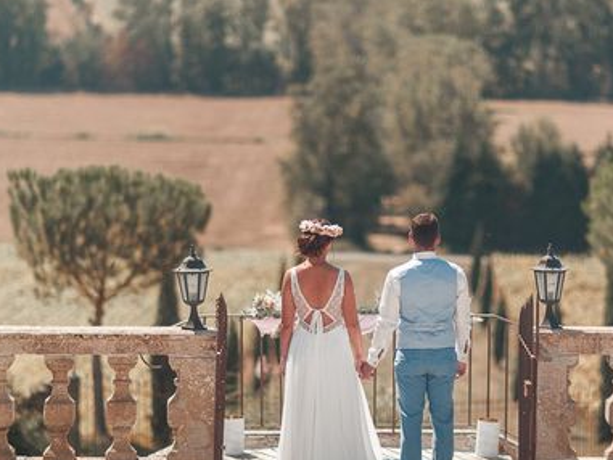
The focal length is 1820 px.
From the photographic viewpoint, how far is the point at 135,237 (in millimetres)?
52732

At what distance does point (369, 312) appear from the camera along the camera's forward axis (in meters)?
13.5

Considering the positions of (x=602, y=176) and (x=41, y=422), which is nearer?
(x=41, y=422)

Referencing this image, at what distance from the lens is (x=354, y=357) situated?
11291 millimetres

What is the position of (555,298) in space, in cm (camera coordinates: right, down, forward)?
(151, 42, 1099)

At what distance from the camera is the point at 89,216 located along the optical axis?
52.7 m

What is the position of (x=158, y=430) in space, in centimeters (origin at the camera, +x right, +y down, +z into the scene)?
(-238, 322, 2932)

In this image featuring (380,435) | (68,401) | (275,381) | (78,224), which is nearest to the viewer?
(68,401)

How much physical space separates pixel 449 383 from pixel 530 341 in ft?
2.04

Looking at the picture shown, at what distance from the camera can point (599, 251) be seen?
5554 centimetres

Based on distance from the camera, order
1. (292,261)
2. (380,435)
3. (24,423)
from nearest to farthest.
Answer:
(380,435) < (24,423) < (292,261)

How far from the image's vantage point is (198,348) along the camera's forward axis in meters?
11.0

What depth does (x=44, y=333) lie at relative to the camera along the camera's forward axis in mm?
10923

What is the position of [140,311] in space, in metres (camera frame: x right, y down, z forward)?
(-6.33, 3.10, 69.71)

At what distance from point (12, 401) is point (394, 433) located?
3747mm

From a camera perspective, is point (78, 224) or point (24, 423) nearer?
point (24, 423)

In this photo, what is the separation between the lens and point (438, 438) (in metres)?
11.3

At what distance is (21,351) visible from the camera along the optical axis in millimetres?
10983

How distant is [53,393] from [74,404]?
58cm

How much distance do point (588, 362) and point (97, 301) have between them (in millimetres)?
15581

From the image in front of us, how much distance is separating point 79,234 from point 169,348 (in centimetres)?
4251

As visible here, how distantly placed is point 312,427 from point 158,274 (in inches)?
1659
